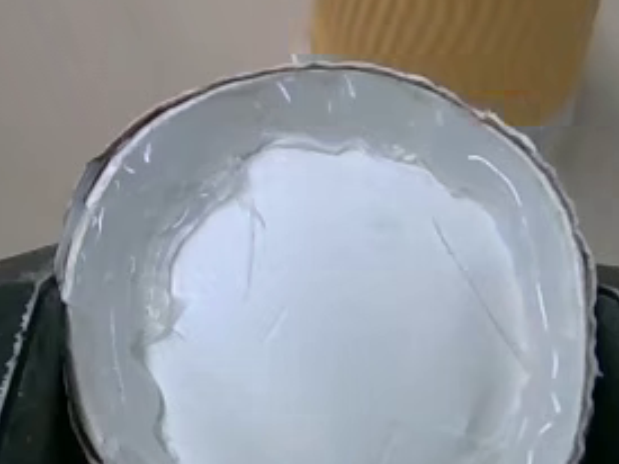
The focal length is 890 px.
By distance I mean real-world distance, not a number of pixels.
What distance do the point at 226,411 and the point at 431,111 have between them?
3.7 centimetres

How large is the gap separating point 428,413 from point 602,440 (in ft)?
0.056

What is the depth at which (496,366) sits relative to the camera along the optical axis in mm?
81

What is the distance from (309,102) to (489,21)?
0.098 meters

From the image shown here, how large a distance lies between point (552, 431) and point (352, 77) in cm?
4.0

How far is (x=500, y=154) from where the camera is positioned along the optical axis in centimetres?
9.0

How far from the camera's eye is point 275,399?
0.079 m

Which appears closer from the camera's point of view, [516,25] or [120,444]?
[120,444]

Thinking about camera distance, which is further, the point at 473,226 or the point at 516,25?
the point at 516,25

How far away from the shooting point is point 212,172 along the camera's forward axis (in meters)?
0.090

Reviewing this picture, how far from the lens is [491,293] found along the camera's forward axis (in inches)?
3.32

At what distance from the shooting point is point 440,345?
0.082 meters

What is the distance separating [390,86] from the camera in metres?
0.093

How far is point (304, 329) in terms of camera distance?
0.083 metres

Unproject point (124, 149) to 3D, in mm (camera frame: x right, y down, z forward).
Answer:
(-18, -8, 87)

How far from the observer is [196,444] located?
0.076 meters

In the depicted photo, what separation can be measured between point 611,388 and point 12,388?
52mm

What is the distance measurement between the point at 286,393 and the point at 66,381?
0.78 inches

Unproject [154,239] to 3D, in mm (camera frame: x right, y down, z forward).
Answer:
(-15, 1, 86)

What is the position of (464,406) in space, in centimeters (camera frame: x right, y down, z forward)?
(1.3, 1.5, 7.9)

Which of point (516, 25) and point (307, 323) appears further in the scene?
point (516, 25)
